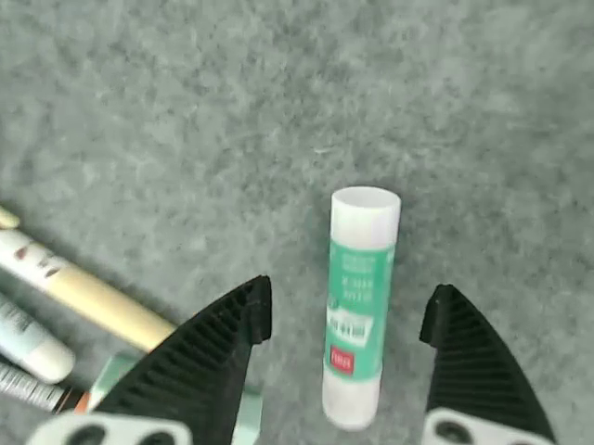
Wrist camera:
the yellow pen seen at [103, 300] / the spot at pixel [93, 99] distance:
0.064 meters.
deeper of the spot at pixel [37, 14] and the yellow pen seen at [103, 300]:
The yellow pen seen at [103, 300].
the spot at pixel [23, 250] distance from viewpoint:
0.132 meters.
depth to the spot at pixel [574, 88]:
0.125 meters.
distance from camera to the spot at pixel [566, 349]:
0.160 meters.
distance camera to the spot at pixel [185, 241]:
0.140 meters.
